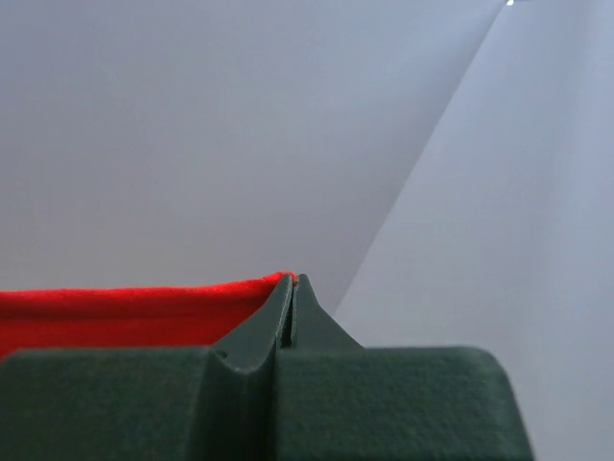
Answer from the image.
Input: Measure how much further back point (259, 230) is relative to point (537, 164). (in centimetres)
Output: roughly 29.9 centimeters
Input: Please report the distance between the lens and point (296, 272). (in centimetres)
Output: roughly 81.0 centimeters
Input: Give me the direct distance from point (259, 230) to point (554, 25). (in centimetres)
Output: roughly 56.6 centimeters
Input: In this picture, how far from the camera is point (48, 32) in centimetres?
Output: roughly 57.0 centimeters
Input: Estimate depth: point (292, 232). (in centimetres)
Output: roughly 76.3 centimeters
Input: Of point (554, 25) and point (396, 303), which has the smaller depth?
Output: point (554, 25)
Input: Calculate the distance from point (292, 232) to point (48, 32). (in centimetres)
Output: roughly 51.4 centimeters
